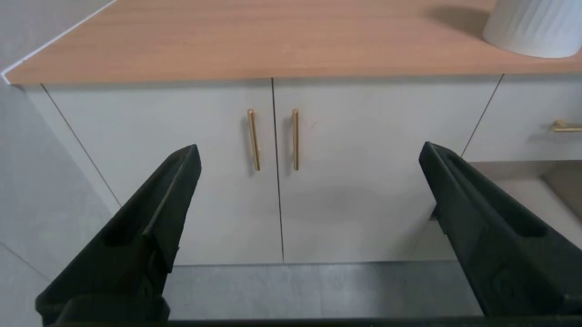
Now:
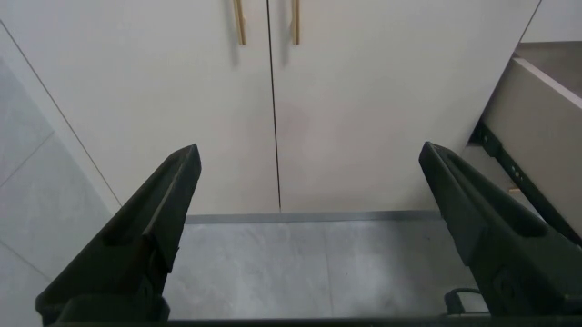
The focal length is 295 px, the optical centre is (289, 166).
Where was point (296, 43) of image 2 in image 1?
[296, 168]
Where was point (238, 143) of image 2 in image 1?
[251, 221]
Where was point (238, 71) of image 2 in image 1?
[253, 180]
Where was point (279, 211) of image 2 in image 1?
[282, 261]
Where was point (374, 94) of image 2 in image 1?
[355, 192]
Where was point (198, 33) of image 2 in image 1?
[226, 160]
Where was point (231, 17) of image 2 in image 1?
[250, 152]
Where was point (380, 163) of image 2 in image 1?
[362, 232]
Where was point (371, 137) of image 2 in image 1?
[354, 217]
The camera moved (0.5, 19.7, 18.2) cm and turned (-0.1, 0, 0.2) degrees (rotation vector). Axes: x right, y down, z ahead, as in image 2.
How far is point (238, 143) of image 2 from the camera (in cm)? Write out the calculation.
Match in image 1: (251, 221)
Lens distortion: small
Corrected for the turn = (251, 221) rotated by (0.1, 0, -0.2) degrees = (251, 221)
Shift in y = 221 - 143 = 78 px
Pixels from centre = 221 - 166 = 55 px
Depth = (focal length * move down - pixels from centre * move ahead) / shift = (295 * 19.7 - 55 * 18.2) / 78 = (5811.5 - 1001) / 78 = 4810.5 / 78 = 61.7 cm
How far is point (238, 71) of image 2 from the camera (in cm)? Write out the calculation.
Match in image 1: (253, 180)
Lens distortion: small
Corrected for the turn = (253, 180) rotated by (0.1, 0, -0.2) degrees = (253, 180)
Shift in y = 180 - 71 = 109 px
Pixels from centre = 180 - 166 = 14 px
Depth = (focal length * move down - pixels from centre * move ahead) / shift = (295 * 19.7 - 14 * 18.2) / 109 = (5811.5 - 254.8) / 109 = 5556.7 / 109 = 51.0 cm
